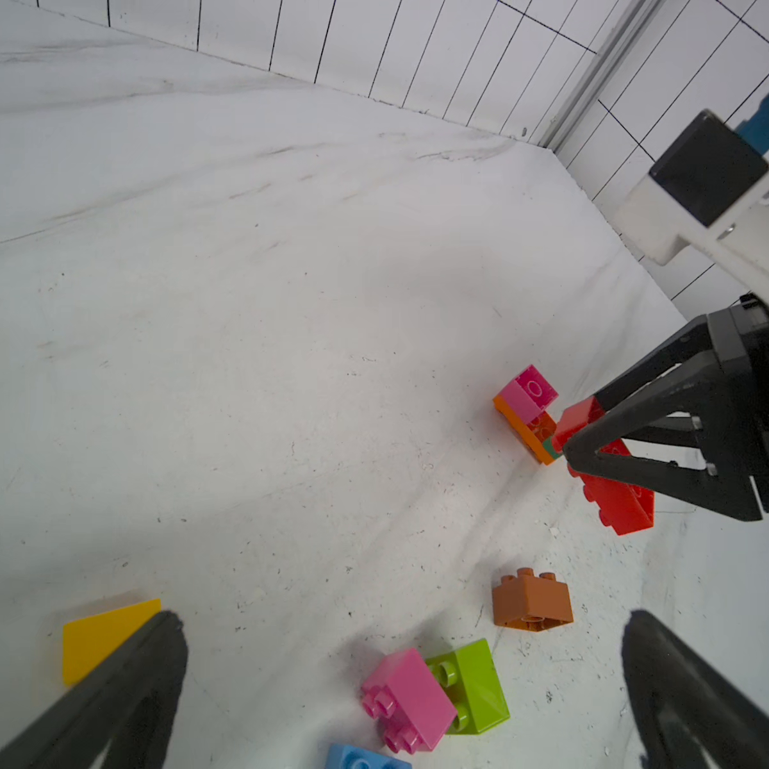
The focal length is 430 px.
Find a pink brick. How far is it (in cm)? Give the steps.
Location: (406, 700)
Opposite edges: (382, 721), (438, 683)
Apparent span = √((438 − 382)² + (721 − 683)²) = 68 px
Physical span ≈ 2.7 cm
Distance from the camera = focal length × physical span / apparent span = 430 × 2.7 / 68 = 17.1 cm
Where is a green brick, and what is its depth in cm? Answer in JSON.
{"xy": [466, 674], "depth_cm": 19.6}
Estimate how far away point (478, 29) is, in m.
0.57
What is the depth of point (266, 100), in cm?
42.8
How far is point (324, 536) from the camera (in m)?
0.23
